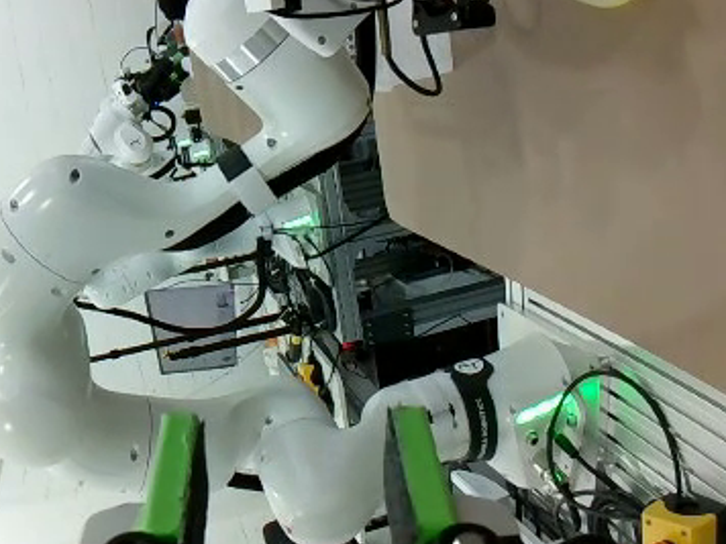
Could you figure out which of pixel (x=47, y=530) and pixel (x=616, y=74) is farther away? Reply in plain English.

Looks like pixel (x=47, y=530).

Is it pixel (x=319, y=373) or pixel (x=3, y=86) that's closer to the camera? Reply in plain English.

Pixel (x=319, y=373) is closer.

In this picture, how far from the camera is pixel (x=519, y=365)? Reply in plain English.

0.872 m from the camera.

Report the depth value at pixel (x=682, y=255). Reply in plain English.

Close to 0.472 m.

How far away does pixel (x=317, y=518) sit from the point where this was shot? Reply in plain English.

0.734 m, roughly.

Next, the distance between pixel (x=682, y=255) and pixel (x=616, y=74). Reply in plain English.

That's roughly 0.133 m.

